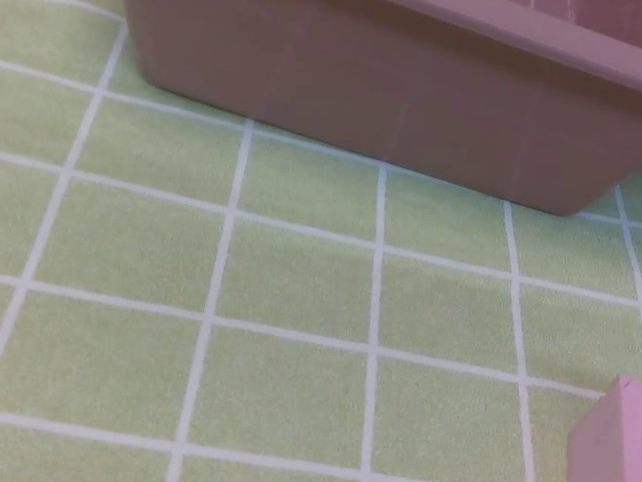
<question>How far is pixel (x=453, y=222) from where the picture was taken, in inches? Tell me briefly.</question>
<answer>Measured from the camera, pixel (x=453, y=222) is 11.8 inches away.</answer>
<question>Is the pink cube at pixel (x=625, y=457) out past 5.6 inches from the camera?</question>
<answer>yes</answer>
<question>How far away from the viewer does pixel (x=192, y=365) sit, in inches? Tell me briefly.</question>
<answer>The camera sees pixel (x=192, y=365) at a depth of 9.5 inches.</answer>
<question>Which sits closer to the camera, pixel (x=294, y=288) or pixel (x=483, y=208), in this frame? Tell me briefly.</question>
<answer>Weighing pixel (x=294, y=288) against pixel (x=483, y=208) for camera distance, the nearer is pixel (x=294, y=288).</answer>
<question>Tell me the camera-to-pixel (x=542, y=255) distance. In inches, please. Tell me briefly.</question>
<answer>The distance between the lens and pixel (x=542, y=255) is 11.9 inches.</answer>
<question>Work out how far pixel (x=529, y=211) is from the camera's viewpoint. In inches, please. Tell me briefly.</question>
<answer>From the lens, pixel (x=529, y=211) is about 12.3 inches away.</answer>
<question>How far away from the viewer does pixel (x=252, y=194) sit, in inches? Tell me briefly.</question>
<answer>Pixel (x=252, y=194) lies at roughly 11.2 inches from the camera.</answer>
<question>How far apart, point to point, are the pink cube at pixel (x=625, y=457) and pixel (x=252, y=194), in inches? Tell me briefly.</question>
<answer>The estimated distance from pixel (x=252, y=194) to the pink cube at pixel (x=625, y=457) is 5.5 inches.</answer>
